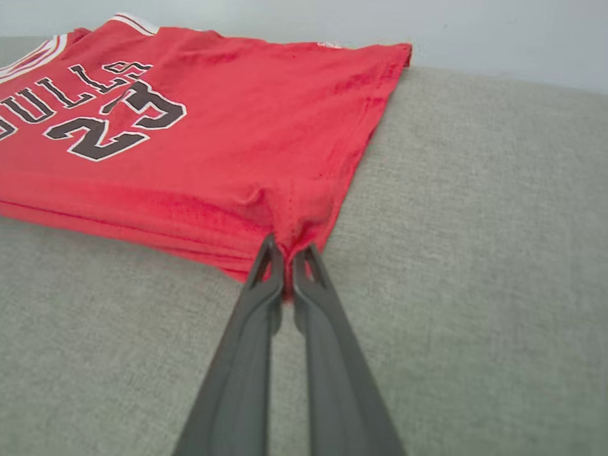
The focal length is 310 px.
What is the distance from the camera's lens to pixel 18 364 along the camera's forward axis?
0.14 meters

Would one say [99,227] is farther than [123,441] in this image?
Yes

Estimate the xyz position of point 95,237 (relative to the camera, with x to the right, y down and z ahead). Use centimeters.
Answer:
(-12.3, 0.6, 17.5)

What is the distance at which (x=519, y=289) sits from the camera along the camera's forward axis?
6.17 inches

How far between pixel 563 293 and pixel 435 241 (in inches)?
2.50

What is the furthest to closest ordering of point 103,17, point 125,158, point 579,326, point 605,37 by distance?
point 103,17, point 605,37, point 125,158, point 579,326

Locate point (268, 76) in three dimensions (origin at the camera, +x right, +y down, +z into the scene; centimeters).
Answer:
(-3.1, -13.0, 26.2)

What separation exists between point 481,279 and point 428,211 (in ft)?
0.15

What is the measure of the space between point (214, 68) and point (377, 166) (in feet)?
0.60

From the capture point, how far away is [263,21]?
43.6cm

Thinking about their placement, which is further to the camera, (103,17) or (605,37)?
(103,17)

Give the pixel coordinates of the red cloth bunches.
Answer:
(285, 221)

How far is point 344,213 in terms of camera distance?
0.592ft

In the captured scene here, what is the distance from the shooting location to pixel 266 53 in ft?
0.95

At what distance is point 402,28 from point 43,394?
490mm

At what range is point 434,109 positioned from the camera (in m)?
0.24

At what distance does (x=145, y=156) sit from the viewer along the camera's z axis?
0.20m

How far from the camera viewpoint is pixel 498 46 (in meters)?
0.38
